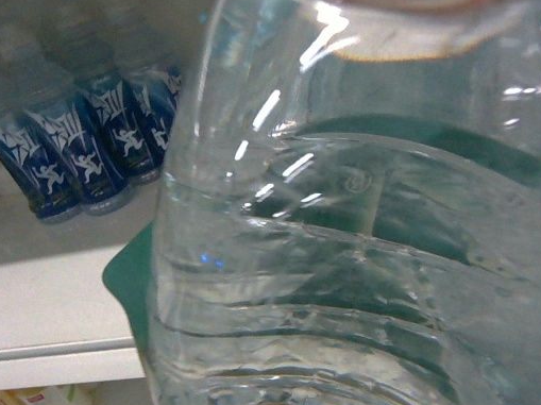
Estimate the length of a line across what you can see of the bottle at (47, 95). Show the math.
Physical span ~ 25.0 cm
Edge pixels: (9, 23), (110, 211)
Span in the image = sqrt((110 - 9)**2 + (211 - 23)**2) = 213 px
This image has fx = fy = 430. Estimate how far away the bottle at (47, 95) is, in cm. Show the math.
Distance = focal length * physical span / span in the image = 430 * 25.0 / 213 = 50.5 cm
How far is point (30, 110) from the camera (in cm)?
45.7
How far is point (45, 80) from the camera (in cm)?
45.8
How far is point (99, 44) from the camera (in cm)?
49.4
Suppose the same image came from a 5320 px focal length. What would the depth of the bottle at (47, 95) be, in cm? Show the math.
Distance = focal length * physical span / span in the image = 5320 * 25.0 / 213 = 624.4 cm
